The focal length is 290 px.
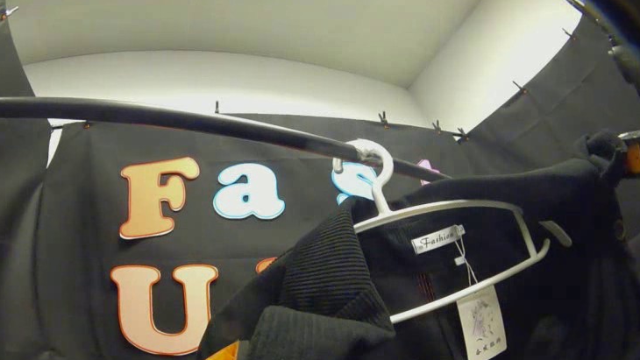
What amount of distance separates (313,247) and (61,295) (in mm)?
904

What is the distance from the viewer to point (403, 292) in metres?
0.221

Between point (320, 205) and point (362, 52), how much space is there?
1.755 metres

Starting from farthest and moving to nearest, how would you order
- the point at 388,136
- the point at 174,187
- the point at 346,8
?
1. the point at 346,8
2. the point at 388,136
3. the point at 174,187

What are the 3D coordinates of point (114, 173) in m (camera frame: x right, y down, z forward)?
(-0.718, -0.046, 0.804)

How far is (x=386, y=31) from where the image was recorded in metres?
1.897

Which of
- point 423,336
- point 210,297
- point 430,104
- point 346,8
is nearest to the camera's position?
point 423,336

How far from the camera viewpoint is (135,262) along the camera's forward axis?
2.222ft

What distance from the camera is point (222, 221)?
0.829 metres

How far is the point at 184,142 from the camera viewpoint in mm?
958

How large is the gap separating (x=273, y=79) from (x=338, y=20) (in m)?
0.743

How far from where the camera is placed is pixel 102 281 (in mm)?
616

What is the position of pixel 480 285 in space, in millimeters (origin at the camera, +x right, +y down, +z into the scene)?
(147, 95, 200)

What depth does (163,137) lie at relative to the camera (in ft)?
3.092

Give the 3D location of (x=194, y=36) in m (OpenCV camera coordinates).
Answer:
(-0.834, -1.249, 1.678)

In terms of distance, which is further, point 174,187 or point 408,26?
point 408,26

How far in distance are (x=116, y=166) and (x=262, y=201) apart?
56.3 cm

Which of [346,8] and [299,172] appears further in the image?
[346,8]

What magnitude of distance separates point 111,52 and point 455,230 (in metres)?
2.449

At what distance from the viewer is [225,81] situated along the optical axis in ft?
5.344

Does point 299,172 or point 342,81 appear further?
point 342,81

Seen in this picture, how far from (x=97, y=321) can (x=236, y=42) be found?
2118 mm

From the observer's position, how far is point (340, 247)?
163mm
